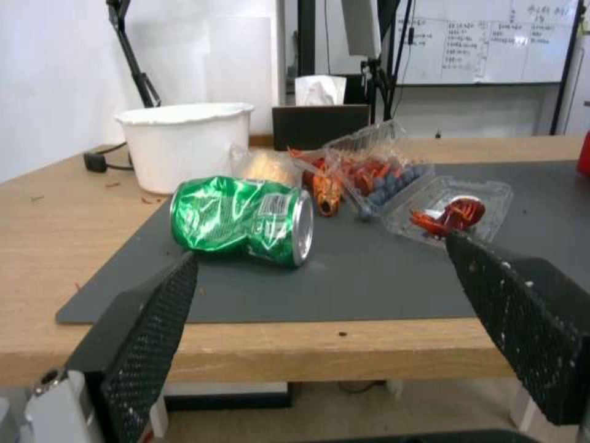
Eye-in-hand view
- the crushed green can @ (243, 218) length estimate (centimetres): 14.6
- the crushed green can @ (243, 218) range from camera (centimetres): 29.7
